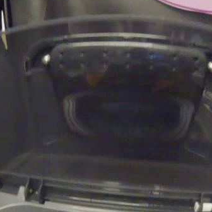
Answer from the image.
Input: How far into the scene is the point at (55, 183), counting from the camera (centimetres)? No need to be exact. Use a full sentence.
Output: The distance from the camera to the point at (55, 183) is 26 cm.
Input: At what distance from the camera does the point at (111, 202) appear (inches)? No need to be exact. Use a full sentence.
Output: The camera is separated from the point at (111, 202) by 10 in.
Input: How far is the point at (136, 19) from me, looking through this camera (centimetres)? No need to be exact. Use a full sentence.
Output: The z-distance from the camera to the point at (136, 19) is 18 cm.
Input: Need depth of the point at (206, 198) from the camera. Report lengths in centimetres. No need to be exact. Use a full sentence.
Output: From where the picture was taken, the point at (206, 198) is about 24 cm away.
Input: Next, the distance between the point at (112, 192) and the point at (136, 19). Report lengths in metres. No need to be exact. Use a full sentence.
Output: From the point at (112, 192) to the point at (136, 19) it is 0.24 m.
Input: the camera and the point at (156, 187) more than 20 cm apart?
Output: Yes.
